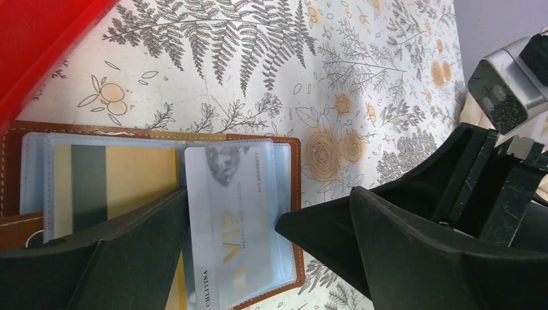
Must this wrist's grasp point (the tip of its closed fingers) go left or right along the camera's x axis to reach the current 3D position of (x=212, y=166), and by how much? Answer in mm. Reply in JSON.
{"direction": "left", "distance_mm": 32}

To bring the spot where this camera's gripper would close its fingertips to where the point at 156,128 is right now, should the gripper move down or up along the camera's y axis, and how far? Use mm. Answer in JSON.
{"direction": "up", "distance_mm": 35}

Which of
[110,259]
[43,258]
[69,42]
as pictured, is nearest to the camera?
[43,258]

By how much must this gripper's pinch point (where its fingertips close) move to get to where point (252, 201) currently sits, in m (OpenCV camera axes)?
(-0.011, 0.007, 0.018)

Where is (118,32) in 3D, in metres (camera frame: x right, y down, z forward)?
(-0.081, -0.064, 0.141)

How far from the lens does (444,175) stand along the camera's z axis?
137 mm

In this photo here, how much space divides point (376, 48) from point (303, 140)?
6.23 inches

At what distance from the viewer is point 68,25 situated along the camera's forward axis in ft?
0.329

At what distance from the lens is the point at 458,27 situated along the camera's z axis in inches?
18.85

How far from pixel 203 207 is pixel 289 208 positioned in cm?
6.6

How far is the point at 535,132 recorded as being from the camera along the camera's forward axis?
147 millimetres

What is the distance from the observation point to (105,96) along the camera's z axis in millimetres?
135

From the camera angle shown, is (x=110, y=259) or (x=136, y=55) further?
(x=136, y=55)

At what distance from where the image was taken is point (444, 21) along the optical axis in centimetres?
43.1

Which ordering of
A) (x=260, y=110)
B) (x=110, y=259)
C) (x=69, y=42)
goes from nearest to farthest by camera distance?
(x=110, y=259) → (x=69, y=42) → (x=260, y=110)

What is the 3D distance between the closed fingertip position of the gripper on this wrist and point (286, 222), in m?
0.035

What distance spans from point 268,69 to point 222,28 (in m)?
0.041

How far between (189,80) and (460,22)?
0.530 m

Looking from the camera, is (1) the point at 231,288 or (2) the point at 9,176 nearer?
(2) the point at 9,176

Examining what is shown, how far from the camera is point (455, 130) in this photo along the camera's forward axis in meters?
0.135

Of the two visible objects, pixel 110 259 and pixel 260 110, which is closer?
pixel 110 259

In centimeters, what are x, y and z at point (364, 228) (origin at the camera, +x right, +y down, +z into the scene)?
(4.1, 3.2, 12.8)

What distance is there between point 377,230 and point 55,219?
134 mm

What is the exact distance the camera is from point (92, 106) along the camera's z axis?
0.430 ft

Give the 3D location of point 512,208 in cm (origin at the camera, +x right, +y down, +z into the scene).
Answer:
(9.7, 2.1, 11.2)

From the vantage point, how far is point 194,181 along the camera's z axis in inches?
5.67

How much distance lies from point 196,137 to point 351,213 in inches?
3.85
